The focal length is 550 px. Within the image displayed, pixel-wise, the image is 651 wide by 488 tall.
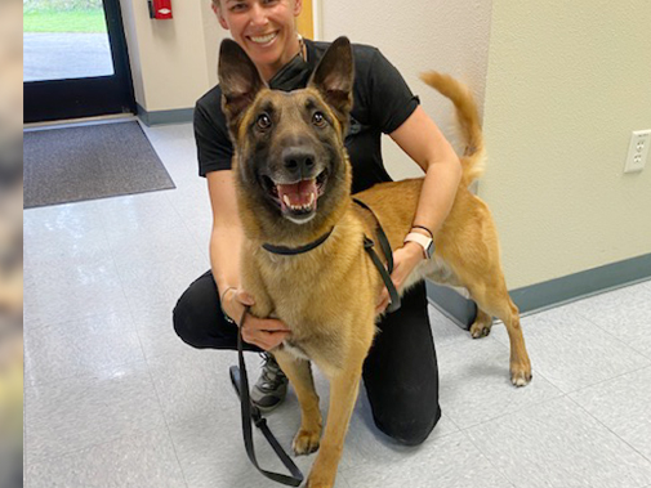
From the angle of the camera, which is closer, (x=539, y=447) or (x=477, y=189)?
(x=539, y=447)

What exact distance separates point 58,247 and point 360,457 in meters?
2.02

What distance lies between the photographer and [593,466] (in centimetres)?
152

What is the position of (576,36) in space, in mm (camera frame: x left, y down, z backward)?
(-838, -692, -1777)

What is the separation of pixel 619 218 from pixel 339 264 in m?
1.44

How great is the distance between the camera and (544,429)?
1.66 m

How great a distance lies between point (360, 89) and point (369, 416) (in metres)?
1.01

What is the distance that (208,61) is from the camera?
16.6ft

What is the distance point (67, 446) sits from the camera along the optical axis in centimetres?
166

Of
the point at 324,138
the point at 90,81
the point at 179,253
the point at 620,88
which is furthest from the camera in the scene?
the point at 90,81

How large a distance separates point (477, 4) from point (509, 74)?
0.25 metres

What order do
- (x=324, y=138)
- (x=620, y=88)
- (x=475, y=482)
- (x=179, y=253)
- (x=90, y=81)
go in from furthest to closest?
(x=90, y=81) > (x=179, y=253) > (x=620, y=88) > (x=475, y=482) > (x=324, y=138)

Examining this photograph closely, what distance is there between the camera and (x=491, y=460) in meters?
1.56

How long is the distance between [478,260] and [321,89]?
79 centimetres

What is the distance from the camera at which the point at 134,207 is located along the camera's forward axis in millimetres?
3325

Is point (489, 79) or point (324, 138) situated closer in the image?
point (324, 138)

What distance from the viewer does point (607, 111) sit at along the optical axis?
1.94 metres

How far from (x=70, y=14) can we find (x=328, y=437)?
16.1 feet

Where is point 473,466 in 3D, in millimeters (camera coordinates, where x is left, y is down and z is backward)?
(-411, 614, -1549)

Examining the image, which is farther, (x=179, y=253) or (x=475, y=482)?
(x=179, y=253)

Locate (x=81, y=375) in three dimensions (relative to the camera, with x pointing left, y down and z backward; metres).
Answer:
(0.84, 0.45, -1.95)

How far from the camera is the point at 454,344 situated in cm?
207

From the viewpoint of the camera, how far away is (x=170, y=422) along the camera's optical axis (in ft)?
5.72
